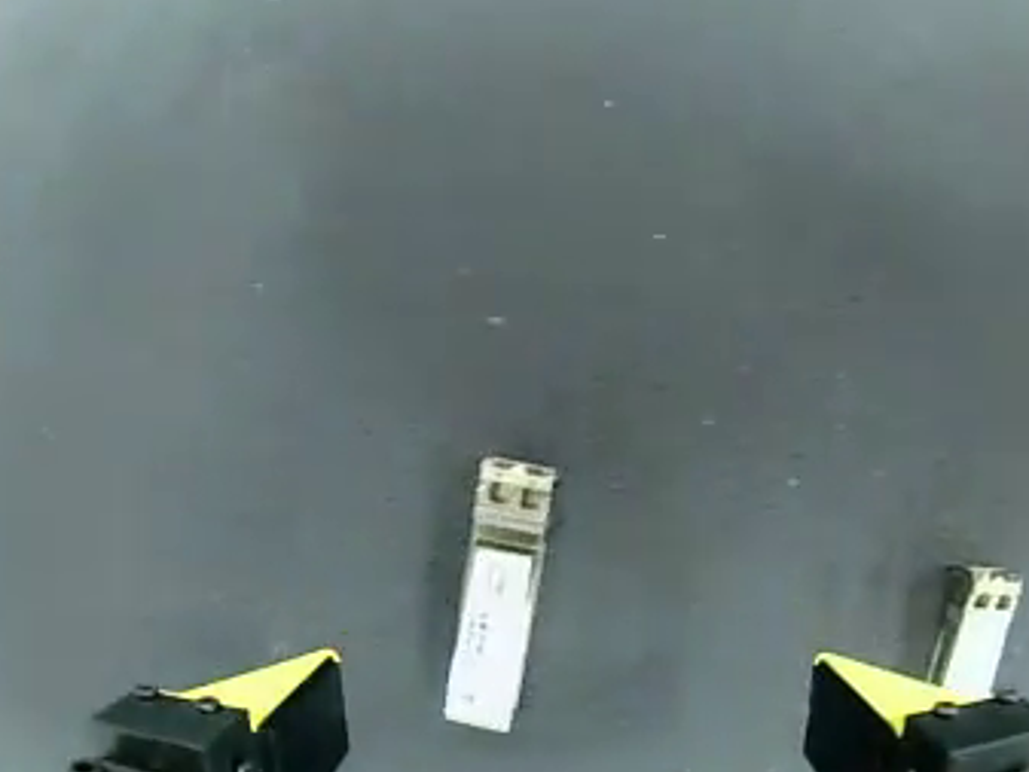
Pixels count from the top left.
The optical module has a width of 1.5 centimetres.
